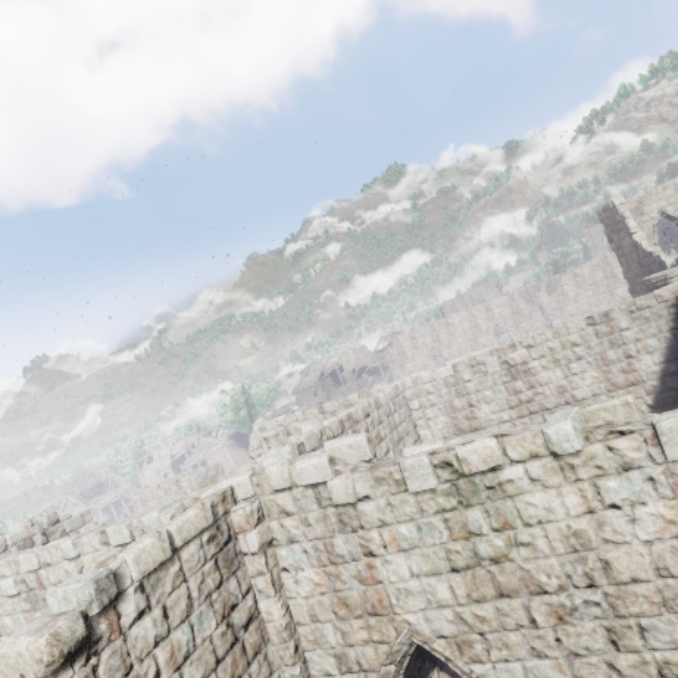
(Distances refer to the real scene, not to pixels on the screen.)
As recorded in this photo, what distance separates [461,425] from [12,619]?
41.8 ft

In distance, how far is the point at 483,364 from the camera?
15434 millimetres

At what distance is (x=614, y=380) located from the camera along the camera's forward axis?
1375 cm

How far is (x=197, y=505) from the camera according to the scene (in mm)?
7352

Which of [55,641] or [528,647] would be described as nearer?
[55,641]

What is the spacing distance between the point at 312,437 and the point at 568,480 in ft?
19.1

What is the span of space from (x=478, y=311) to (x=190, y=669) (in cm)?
5088

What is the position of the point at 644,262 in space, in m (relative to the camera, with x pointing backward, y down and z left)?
(-22.02, -3.74, -15.03)

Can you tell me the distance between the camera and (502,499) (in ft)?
20.3

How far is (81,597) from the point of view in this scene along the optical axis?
5.73m

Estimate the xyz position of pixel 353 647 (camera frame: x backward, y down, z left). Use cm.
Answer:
(-737, 468, -25)

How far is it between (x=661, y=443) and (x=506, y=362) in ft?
32.6

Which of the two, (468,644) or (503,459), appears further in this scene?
(468,644)

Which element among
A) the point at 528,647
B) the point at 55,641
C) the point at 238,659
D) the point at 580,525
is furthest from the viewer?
the point at 238,659

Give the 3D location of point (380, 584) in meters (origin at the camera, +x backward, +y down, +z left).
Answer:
(-7.08, 3.61, -0.63)

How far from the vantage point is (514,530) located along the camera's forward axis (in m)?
6.15

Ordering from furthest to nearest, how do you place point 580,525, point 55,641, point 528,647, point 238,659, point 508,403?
point 508,403
point 238,659
point 528,647
point 580,525
point 55,641

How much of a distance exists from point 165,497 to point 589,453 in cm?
3511

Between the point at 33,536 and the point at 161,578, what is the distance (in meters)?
10.9

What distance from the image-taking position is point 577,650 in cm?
599

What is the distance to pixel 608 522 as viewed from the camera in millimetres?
5644

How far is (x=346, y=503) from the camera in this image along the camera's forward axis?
7105 mm
